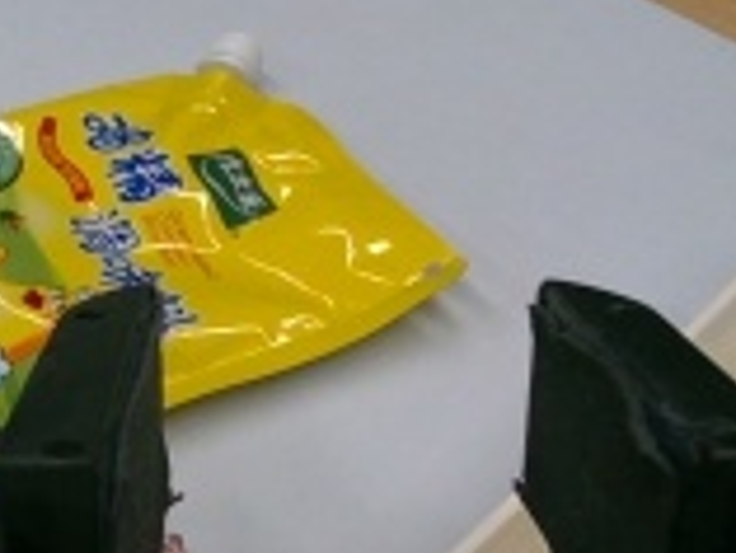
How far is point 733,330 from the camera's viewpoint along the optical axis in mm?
274

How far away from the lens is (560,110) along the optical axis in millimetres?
395

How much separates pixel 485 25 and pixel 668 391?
369 millimetres

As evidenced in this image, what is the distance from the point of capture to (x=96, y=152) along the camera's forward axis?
1.083ft

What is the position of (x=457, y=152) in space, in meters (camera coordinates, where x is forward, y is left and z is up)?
(0.371, -0.031, 0.044)

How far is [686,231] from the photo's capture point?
14.00 inches

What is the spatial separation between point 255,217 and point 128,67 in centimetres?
10.4

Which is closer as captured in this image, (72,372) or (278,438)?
(72,372)

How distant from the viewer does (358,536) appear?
26.0 cm

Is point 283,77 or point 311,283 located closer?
point 311,283

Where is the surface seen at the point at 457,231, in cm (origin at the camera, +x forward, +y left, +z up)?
(34.3, -2.9, 1.5)

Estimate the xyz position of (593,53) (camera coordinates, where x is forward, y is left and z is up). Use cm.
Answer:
(42.3, -8.9, 9.0)

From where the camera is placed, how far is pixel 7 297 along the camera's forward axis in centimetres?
27.4

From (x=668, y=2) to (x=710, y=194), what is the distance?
14.6 cm

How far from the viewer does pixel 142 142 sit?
1.100ft

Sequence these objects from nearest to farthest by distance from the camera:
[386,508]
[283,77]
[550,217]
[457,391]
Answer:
[386,508] → [457,391] → [550,217] → [283,77]

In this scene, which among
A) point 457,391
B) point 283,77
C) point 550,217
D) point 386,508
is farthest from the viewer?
point 283,77

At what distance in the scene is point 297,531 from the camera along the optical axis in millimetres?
259

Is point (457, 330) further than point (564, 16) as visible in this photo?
No

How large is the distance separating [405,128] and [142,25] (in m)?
0.118

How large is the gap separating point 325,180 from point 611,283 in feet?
0.320

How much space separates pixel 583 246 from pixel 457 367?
0.072 meters

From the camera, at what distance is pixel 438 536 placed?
26.3 centimetres
